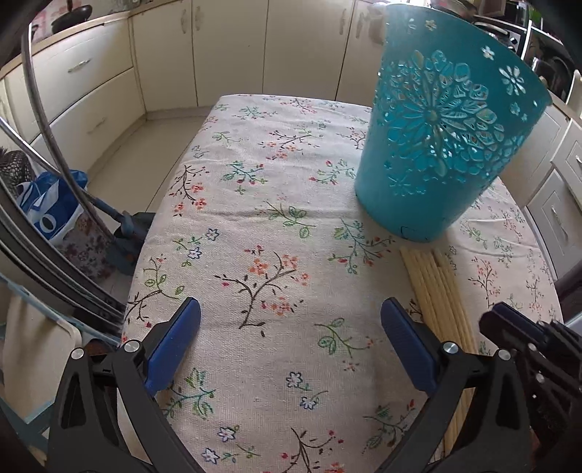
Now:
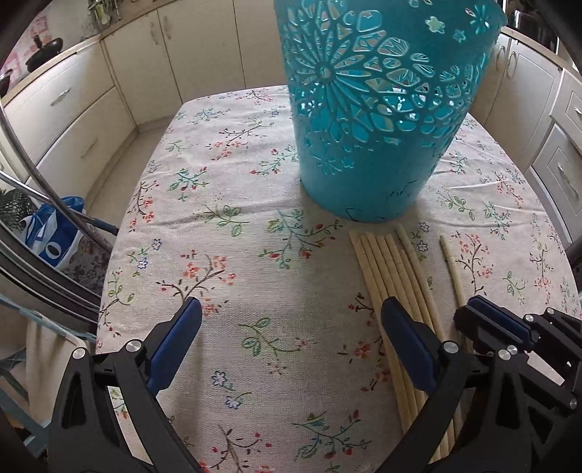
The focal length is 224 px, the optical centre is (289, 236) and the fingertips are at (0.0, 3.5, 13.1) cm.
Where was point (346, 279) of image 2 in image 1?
[401, 287]
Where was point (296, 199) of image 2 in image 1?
[355, 212]
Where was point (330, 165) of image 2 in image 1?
[404, 188]
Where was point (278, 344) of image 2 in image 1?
[351, 342]
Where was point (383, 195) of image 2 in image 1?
[438, 221]
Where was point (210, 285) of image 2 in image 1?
[283, 284]
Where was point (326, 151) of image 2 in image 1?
[404, 176]
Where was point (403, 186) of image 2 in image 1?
[453, 215]
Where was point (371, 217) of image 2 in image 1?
[421, 237]
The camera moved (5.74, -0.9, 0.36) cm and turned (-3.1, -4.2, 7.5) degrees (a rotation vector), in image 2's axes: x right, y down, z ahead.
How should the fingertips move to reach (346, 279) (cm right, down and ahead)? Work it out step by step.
Same point in image 1: (401, 287)
Lens distortion: too large to triangulate
Depth ≈ 13.1 cm
Right of the camera ≈ 3.5 cm
Down from the camera ≈ 2.6 cm
From the fingertips = (right, down, depth) − fingertips = (3.5, 2.6, 13.1) − (0.0, 3.5, 13.1) = (3.5, -0.9, 0.0) cm
Is that point where the fingertips would close? maybe
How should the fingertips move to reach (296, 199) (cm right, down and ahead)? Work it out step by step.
Same point in image 1: (355, 212)
Lens distortion: small
With the camera's turn undone = (355, 212) rotated by (3.1, 4.2, -7.5) degrees = (369, 189)
Parallax in x = 369 − 296 = 73 px
Pixels from centre = 369 − 289 = 80 px
Depth = (focal length × move right − pixels from centre × move ahead) / parallax = (224 × 5.74 − 80 × 0.36) / 73 = (1285.76 − 28.8) / 73 = 1256.96 / 73 = 17.2 cm
Right of the camera = (x − centre x) × depth / focal length = (296 − 289) × 17.2 / 224 = 0.5 cm
Down from the camera = (y − centre y) × depth / focal length = (199 − 236) × 17.2 / 224 = -2.8 cm
From the fingertips = (right, down, depth) − fingertips = (0.5, -2.8, 17.2) − (0.0, 3.5, 13.1) = (0.5, -6.3, 4.1) cm
Is that point where the fingertips would close? no
